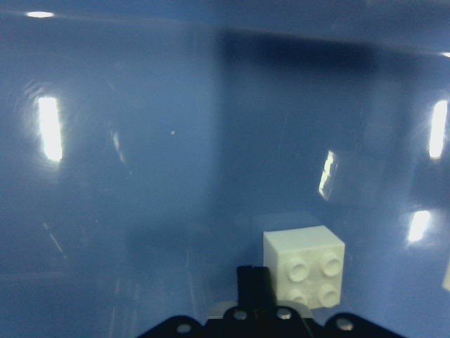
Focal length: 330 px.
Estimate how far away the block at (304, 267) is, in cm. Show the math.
True size ~ 3.3 cm
Endpoints: (268, 267), (342, 267)
Size in pixels = 342 - 268 = 74 px
Distance = focal length * true size / size in pixels = 330 * 3.3 / 74 = 14.7 cm
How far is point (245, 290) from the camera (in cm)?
13.3
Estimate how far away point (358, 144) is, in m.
0.16
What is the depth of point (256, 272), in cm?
14.8
